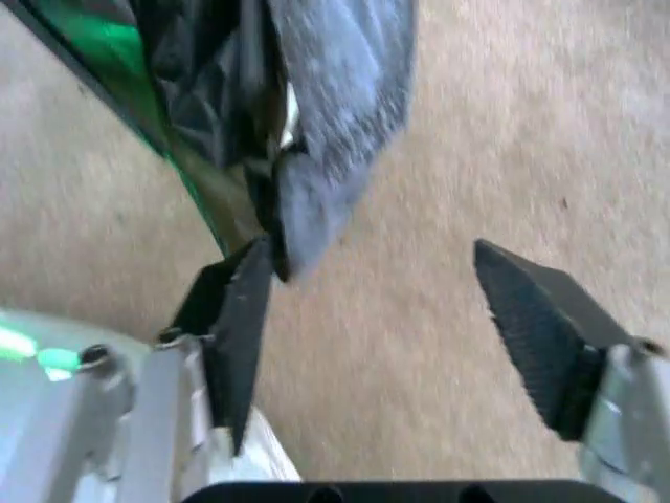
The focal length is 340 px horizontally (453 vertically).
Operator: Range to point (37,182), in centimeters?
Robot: 36.9 centimeters.
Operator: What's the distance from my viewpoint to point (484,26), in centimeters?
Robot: 47.7 centimeters.
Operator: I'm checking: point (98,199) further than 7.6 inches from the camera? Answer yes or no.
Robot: Yes.
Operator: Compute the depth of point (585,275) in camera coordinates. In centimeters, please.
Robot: 43.0 centimeters.
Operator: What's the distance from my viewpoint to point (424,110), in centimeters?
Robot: 44.4 centimeters.
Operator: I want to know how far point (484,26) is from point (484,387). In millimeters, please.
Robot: 368 millimeters.
